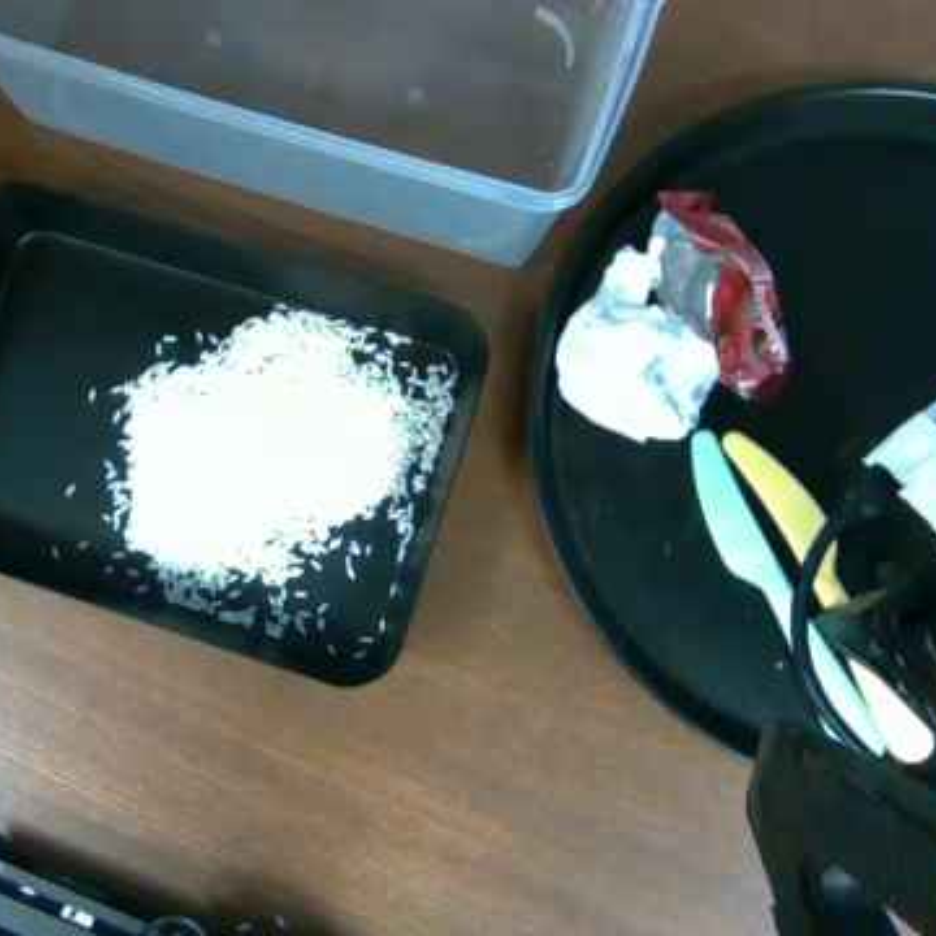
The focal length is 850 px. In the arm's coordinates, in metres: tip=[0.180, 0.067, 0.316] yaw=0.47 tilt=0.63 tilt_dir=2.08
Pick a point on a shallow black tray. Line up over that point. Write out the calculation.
Shallow black tray: at (76, 276)
Going straight down, the gripper lands at: (362, 655)
Gap right in the image ≈ -0.154 m
Gap up in the image ≈ 0.195 m
Image right, in the arm's axes = (cos(yaw), sin(yaw)) = (cos(0.47), sin(0.47)) = (0.892, 0.453)
Image up, in the arm's axes = (-sin(yaw), cos(yaw)) = (-0.453, 0.892)
Move = gap right × image right + gap up × image up = -0.154 × (0.892, 0.453) + 0.195 × (-0.453, 0.892) = (-0.226, 0.104) m
Goal = tip + move = (0.180, 0.067) + (-0.226, 0.104) = (-0.046, 0.171) m
Distance to move = √((-0.226)² + 0.104²) = 0.249 m
Already lined up (within 0.02 m)? 0.249 ≥ 0.02, so no
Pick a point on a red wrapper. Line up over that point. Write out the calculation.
Red wrapper: at (747, 326)
Going straight down, the gripper lands at: (362, 655)
Gap right in the image ≈ 0.179 m
Gap up in the image ≈ 0.154 m
Image right, in the arm's axes = (cos(yaw), sin(yaw)) = (cos(0.47), sin(0.47)) = (0.892, 0.453)
Image up, in the arm's axes = (-sin(yaw), cos(yaw)) = (-0.453, 0.892)
Move = gap right × image right + gap up × image up = 0.179 × (0.892, 0.453) + 0.154 × (-0.453, 0.892) = (0.090, 0.218) m
Goal = tip + move = (0.180, 0.067) + (0.090, 0.218) = (0.270, 0.285) m
Distance to move = √(0.090² + 0.218²) = 0.236 m
Already lined up (within 0.02 m)? 0.236 ≥ 0.02, so no
